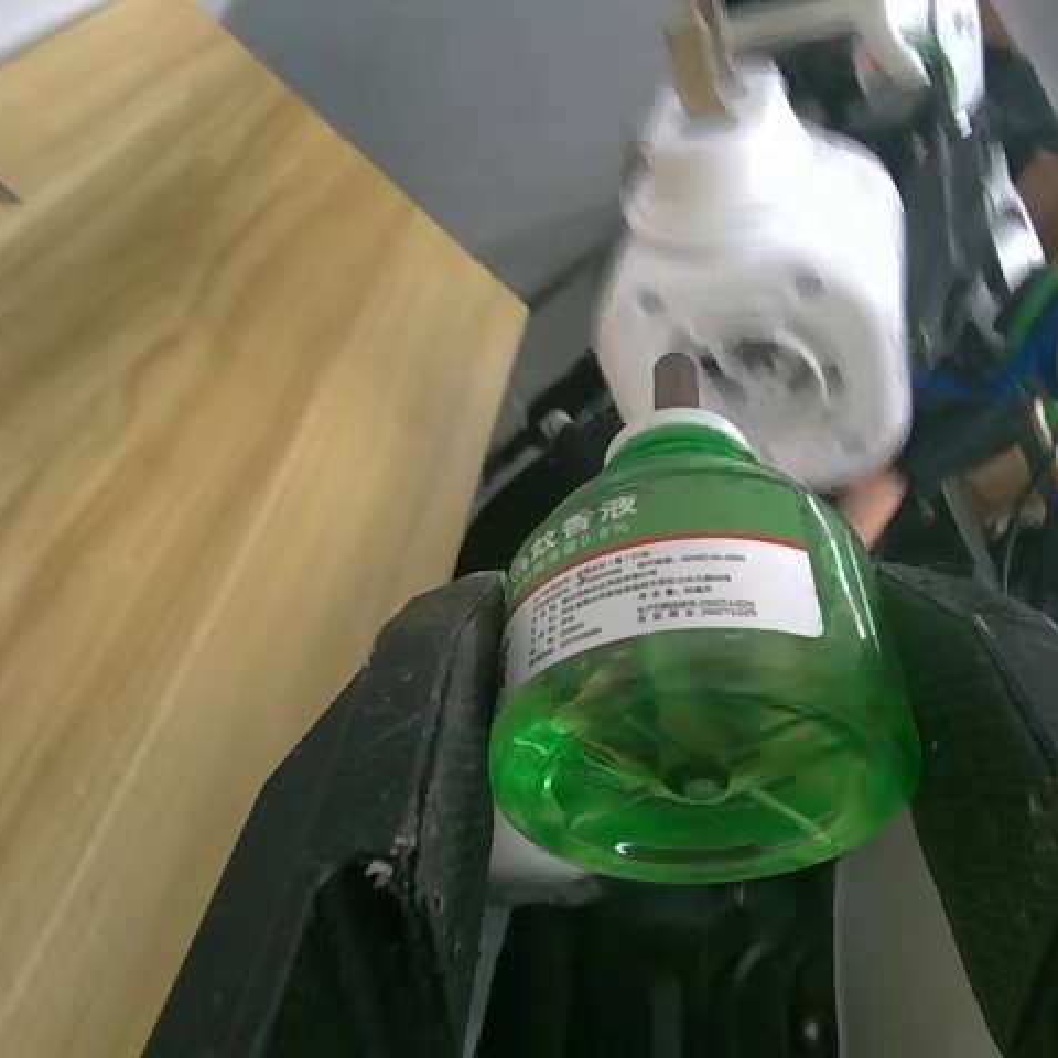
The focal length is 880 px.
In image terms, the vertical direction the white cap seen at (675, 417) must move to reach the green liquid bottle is down.
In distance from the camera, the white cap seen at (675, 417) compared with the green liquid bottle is farther.
